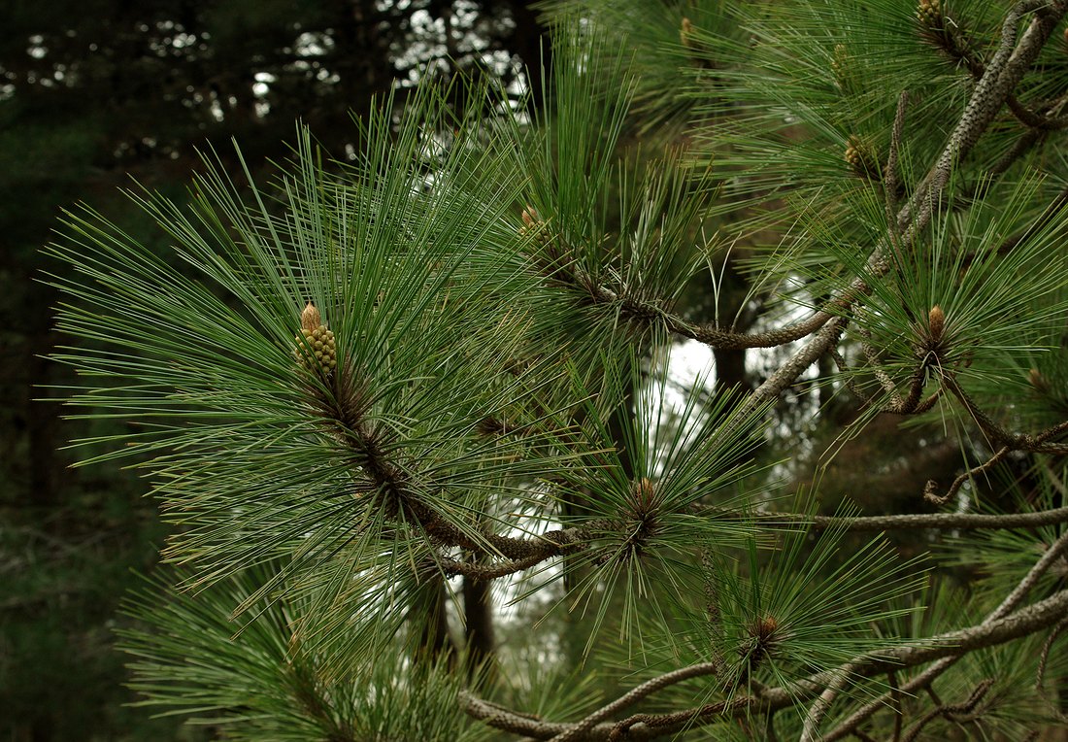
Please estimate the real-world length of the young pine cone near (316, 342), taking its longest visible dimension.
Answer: I'd say 46 mm.
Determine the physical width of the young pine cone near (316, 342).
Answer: roughly 26 mm
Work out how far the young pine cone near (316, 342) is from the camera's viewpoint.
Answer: Roughly 962 mm.
